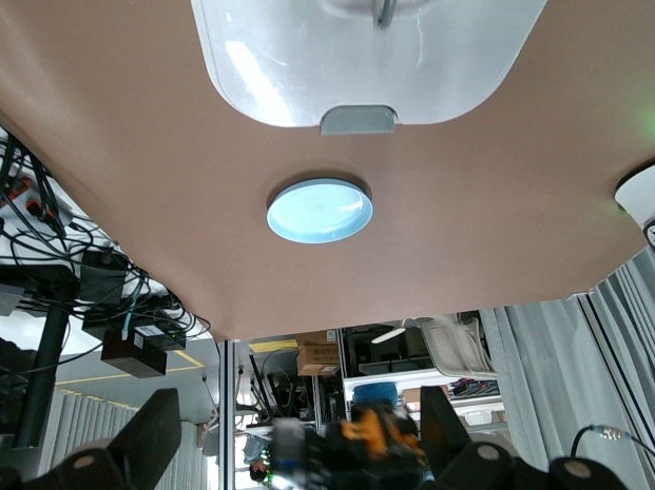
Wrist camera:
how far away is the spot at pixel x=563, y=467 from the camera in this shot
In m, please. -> about 0.097 meters
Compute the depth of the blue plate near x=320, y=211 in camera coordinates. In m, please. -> about 0.723 meters
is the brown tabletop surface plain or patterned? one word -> Plain
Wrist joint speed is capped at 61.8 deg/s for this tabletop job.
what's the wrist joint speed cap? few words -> 61.8 deg/s
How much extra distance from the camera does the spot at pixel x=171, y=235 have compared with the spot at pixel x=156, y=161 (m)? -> about 0.168 meters
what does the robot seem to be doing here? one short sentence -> It seems to be handling dishware on a tabletop.
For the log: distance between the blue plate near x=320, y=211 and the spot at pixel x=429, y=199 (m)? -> about 0.199 meters
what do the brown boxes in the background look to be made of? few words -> Cardboard
